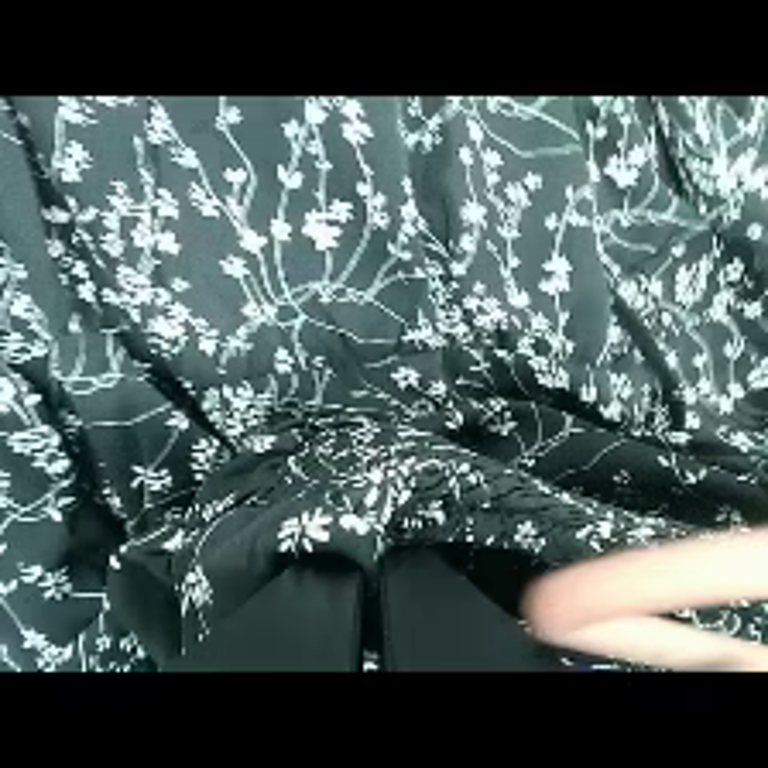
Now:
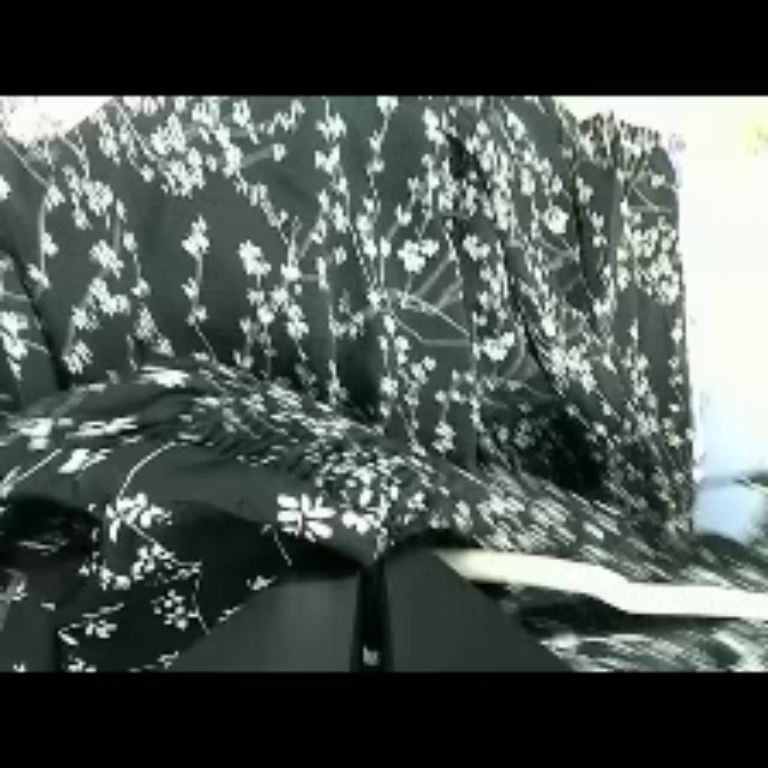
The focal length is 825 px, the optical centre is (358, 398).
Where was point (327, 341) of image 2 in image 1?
[403, 151]
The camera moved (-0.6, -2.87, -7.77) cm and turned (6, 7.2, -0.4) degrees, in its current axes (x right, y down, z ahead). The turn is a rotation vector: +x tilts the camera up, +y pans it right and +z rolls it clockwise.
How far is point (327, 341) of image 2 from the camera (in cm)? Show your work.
Match in image 1: (403, 151)
Lens distortion: small
Without the rotation = (403, 151) rotated by (-6, -7.2, 0.4) degrees = (301, 242)
Disparity in y = 242 − 341 = -99 px
Pixels from centre = 242 − 398 = -156 px
Depth = (focal length × move down − pixels from centre × move ahead) ÷ disparity = (825 × (-2.87) − (-156) × (-7.77)) ÷ (-99) = (-2367.75 − 1212.12) ÷ (-99) = -3579.87 ÷ (-99) = 36.2 cm
